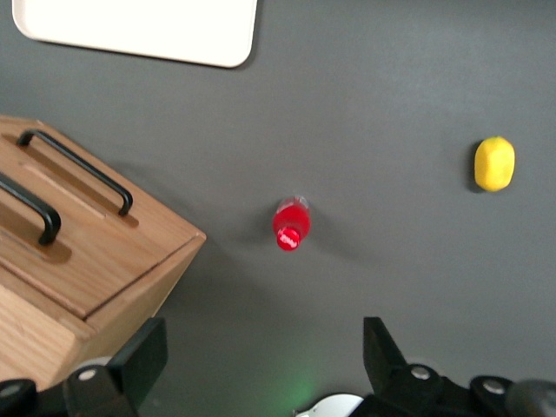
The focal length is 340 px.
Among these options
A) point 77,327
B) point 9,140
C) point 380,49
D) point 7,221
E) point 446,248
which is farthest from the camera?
point 446,248

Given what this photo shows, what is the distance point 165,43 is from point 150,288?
1.255ft

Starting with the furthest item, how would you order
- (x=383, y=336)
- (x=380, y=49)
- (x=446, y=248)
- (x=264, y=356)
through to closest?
1. (x=264, y=356)
2. (x=446, y=248)
3. (x=380, y=49)
4. (x=383, y=336)

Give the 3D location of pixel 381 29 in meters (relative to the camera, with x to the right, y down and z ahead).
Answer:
(0.151, -0.272, 0.505)

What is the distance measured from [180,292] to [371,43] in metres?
0.522

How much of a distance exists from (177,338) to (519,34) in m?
0.755

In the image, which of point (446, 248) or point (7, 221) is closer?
point (7, 221)

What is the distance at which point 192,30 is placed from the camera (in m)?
0.515

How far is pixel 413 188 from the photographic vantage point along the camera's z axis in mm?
547

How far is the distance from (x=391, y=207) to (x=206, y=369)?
45.1cm

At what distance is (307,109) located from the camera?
0.532 metres

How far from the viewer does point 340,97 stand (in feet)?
1.725

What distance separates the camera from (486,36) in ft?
1.639

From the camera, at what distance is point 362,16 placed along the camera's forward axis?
1.648 ft

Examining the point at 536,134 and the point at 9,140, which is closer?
the point at 9,140

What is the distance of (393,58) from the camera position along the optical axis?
0.511 meters

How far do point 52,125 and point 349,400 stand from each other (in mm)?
713

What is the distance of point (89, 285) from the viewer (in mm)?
298

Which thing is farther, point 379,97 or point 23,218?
point 379,97

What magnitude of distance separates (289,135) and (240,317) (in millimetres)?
332

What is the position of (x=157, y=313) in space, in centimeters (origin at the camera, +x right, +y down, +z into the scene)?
(-23.0, 19.2, 61.4)

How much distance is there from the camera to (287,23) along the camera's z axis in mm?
509

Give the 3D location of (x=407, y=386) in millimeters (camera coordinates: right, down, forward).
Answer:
(34, 48, 90)
